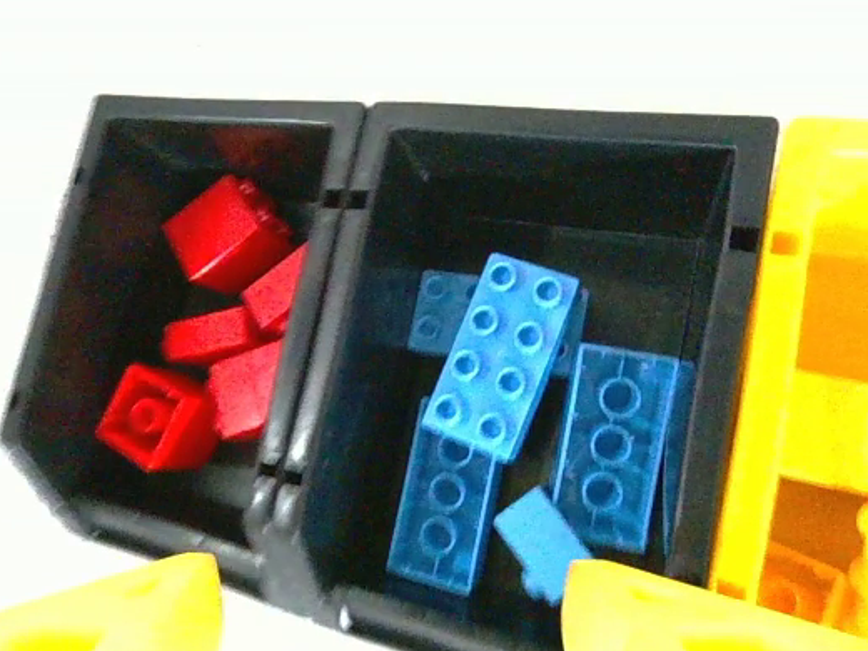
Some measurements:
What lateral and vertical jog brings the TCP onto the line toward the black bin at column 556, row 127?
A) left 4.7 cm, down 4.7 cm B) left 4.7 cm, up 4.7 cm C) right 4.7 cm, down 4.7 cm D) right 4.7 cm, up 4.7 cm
D
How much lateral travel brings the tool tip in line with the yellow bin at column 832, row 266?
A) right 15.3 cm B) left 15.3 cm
A
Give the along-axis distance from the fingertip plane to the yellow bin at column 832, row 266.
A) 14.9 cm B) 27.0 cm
A
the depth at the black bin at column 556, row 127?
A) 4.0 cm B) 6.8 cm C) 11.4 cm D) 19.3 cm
D
